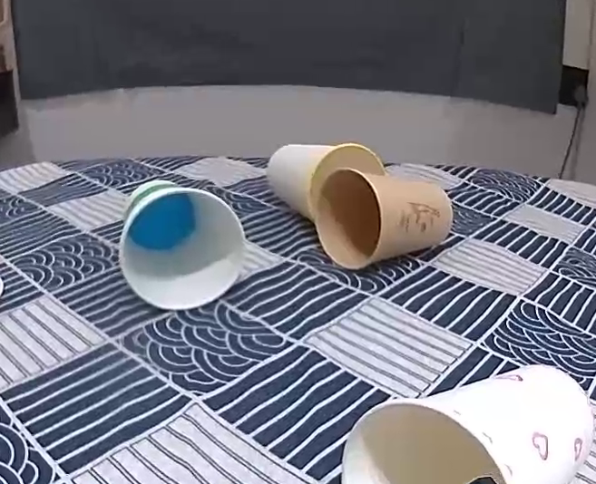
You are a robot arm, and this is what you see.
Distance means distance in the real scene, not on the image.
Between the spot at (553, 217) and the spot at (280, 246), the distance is 12.1 inches.
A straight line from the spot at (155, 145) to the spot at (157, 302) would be 34.9 inches long.
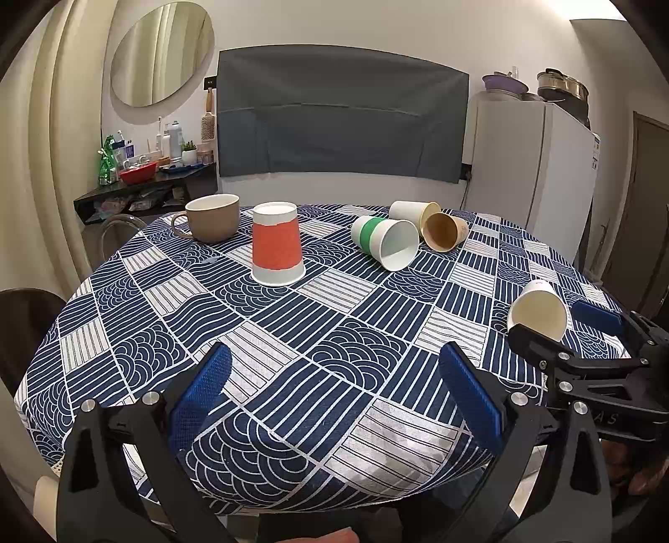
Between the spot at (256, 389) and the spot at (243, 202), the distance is 42.2 inches.
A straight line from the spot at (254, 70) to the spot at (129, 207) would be 30.3 inches long.
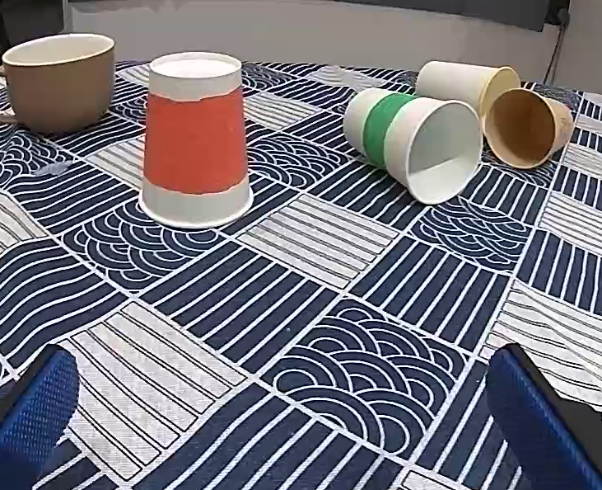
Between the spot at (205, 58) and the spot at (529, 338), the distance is 9.7 inches.
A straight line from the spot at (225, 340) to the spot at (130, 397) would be 2.1 inches long.
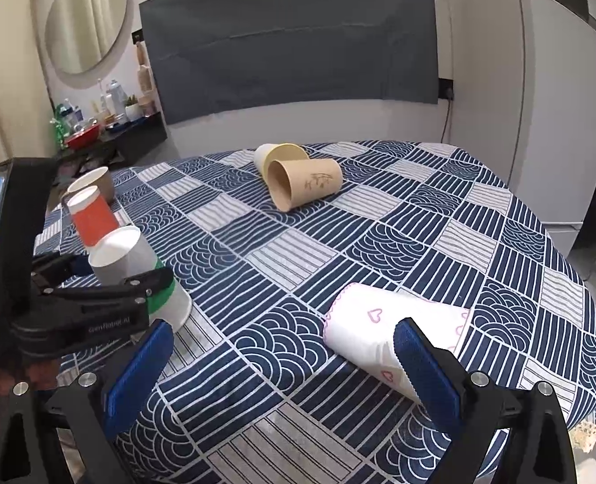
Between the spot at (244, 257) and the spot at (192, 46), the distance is 40.0 inches.
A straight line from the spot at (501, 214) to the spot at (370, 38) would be 33.7 inches long.
